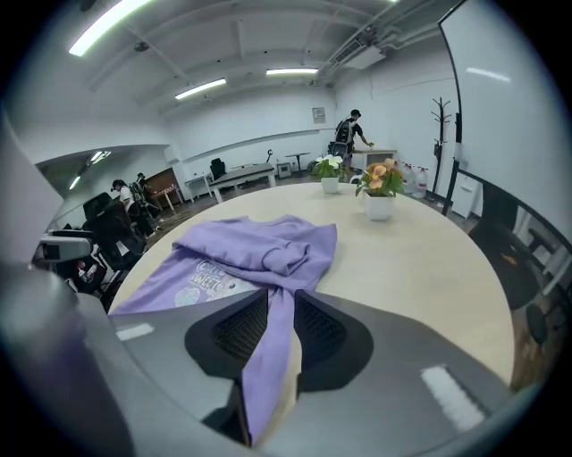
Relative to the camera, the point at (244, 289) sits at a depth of 0.20 meters.
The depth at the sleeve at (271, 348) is 0.11 meters.
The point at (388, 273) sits 0.18 meters from the camera.
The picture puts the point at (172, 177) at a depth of 3.88 meters.
